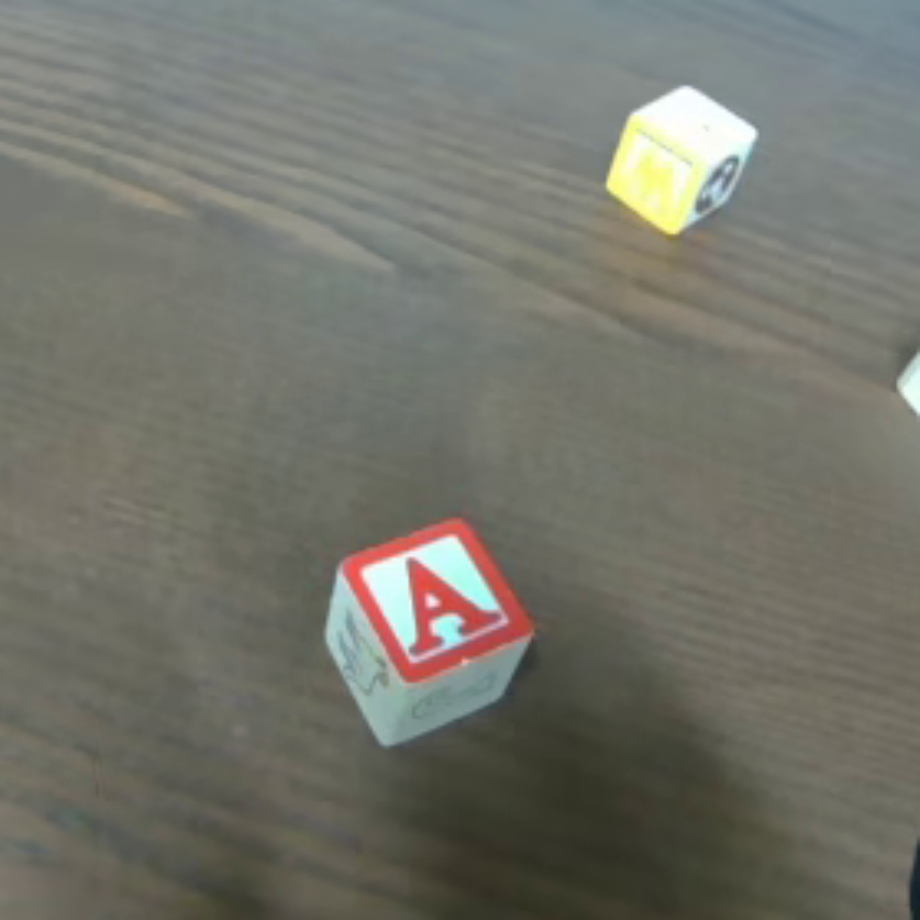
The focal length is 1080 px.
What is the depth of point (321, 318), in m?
0.29
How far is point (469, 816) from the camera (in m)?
0.21
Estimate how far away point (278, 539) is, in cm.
24.8
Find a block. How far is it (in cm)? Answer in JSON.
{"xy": [427, 621], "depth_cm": 20.7}
